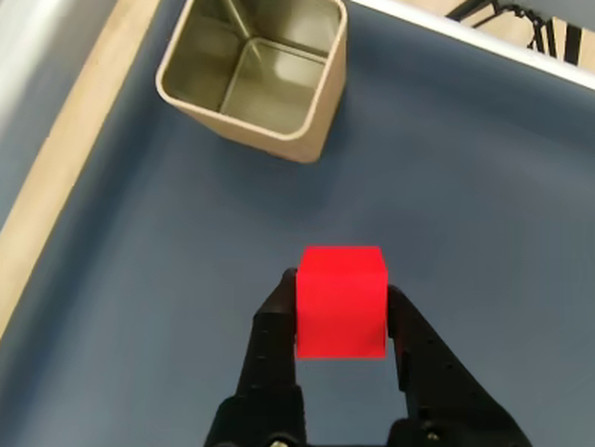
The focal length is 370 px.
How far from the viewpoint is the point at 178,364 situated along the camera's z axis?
262 millimetres

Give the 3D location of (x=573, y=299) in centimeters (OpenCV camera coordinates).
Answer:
(17.0, 4.8, 21.4)

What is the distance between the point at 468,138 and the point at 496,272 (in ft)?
0.282

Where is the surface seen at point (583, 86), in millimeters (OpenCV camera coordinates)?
(179, -85, 202)

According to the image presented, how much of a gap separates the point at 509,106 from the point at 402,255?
0.382 feet

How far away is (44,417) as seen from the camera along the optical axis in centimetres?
27.7

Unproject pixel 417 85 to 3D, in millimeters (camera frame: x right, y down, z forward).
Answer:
(77, -88, 222)

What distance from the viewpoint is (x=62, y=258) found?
268 millimetres

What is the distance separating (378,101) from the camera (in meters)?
0.227

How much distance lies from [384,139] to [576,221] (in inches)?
5.08

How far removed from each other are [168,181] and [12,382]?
0.162 meters

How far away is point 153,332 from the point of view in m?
0.263

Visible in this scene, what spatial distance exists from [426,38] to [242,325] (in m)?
0.221

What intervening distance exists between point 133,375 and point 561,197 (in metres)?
0.293

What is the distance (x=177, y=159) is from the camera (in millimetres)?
257

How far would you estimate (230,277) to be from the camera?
0.253 metres

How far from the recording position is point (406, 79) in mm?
224

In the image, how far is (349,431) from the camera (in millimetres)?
250
